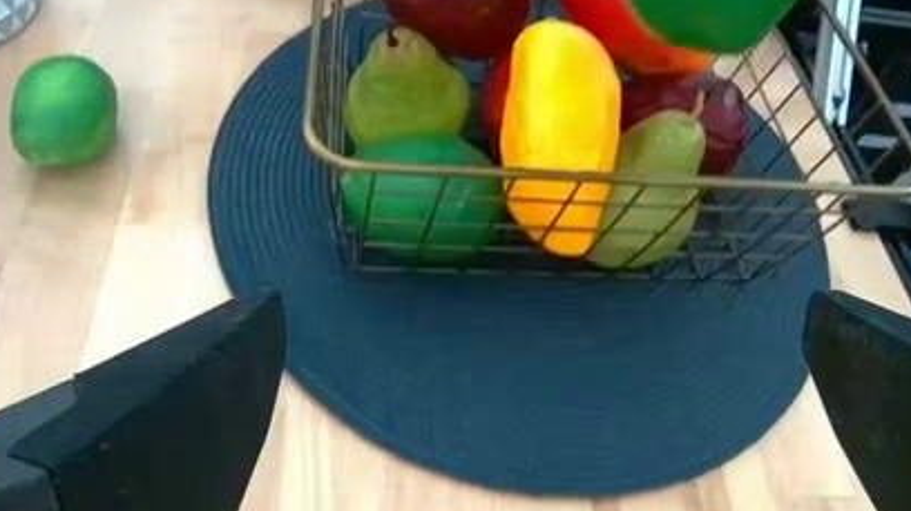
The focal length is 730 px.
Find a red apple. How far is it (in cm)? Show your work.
Location: (706, 97)
Edges: (634, 81), (747, 144)
Span in the image = sqrt((747 - 634)^2 + (144 - 81)^2) = 129 px
Actual span ≈ 7.4 cm
Distance = focal length * actual span / span in the image = 730 * 7.4 / 129 = 41.9 cm
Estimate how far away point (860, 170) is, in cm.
51.2
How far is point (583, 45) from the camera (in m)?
0.36
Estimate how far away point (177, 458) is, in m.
0.08
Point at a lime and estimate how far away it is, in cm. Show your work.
Location: (65, 97)
Edges: (64, 54), (64, 164)
Span in the image = 164 - 54 = 110 px
Actual span ≈ 5.8 cm
Distance = focal length * actual span / span in the image = 730 * 5.8 / 110 = 38.5 cm
